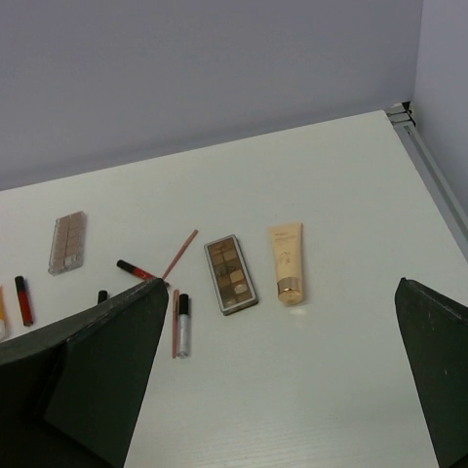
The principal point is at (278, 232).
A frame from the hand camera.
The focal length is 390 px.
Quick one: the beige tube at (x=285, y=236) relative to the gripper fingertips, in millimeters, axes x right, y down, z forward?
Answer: (10, -15, 422)
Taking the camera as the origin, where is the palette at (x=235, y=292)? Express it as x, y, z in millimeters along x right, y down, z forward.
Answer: (-59, 82, 533)
